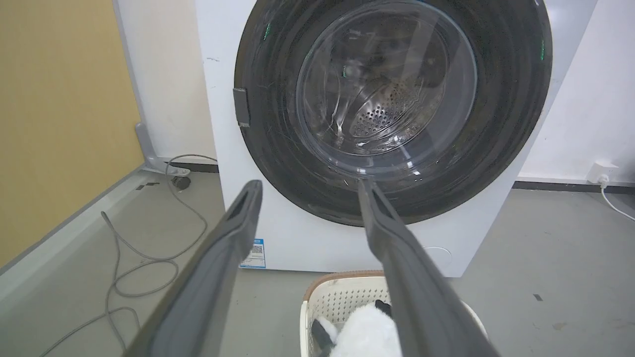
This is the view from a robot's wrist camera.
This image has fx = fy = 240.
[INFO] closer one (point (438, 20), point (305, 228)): Point (438, 20).
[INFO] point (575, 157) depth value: 1.011 m.
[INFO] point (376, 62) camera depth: 0.421 m.
